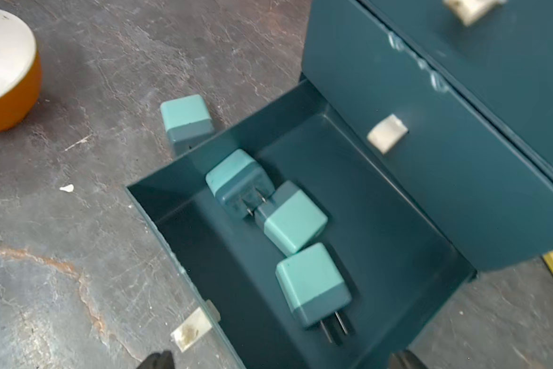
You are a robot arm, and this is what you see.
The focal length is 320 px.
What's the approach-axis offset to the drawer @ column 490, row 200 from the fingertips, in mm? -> roughly 80 mm
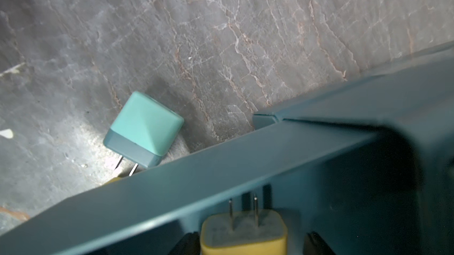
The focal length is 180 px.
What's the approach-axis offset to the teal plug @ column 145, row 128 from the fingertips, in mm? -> roughly 63 mm
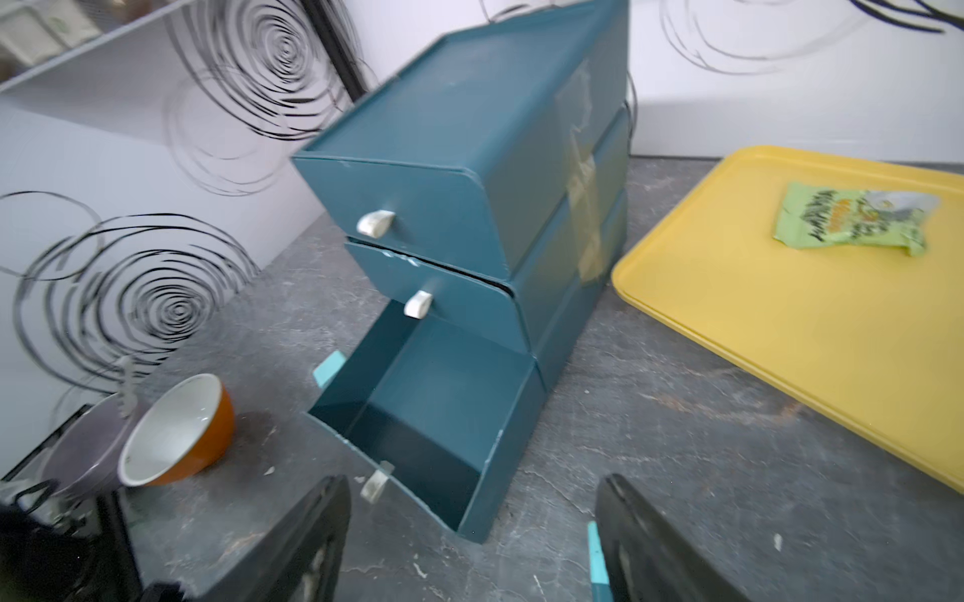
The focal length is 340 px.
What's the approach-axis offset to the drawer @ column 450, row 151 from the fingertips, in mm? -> roughly 124 mm
